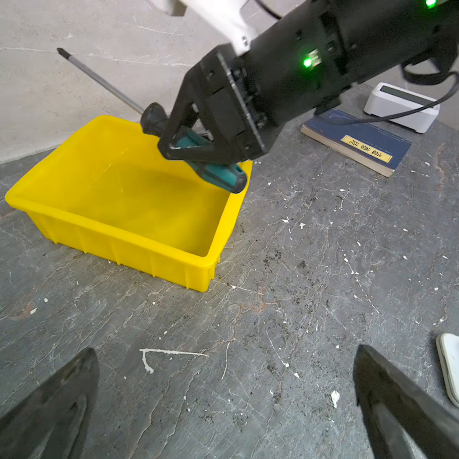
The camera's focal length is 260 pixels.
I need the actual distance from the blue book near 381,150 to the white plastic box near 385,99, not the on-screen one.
14.0 cm
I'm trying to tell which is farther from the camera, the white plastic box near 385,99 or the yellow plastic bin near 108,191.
the white plastic box
